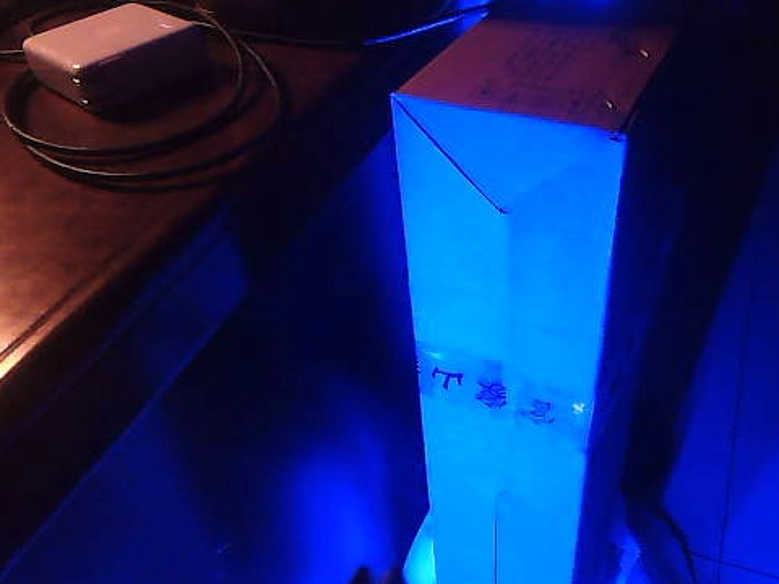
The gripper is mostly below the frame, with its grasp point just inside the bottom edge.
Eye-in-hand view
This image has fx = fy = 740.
Question: How far left/right must the TCP travel to sit in line with the small white block located at 119,52 in cm?
Answer: Left 18.2 centimetres

Question: How far would the fingers have to move in a straight line to touch the tall blue-lit carton located at 528,362 in cm?
Answer: 32.3 centimetres

Question: how far in front of the tool tip is the small white block located at 119,52, along the approach
(in cm)
Answer: 35.8 centimetres

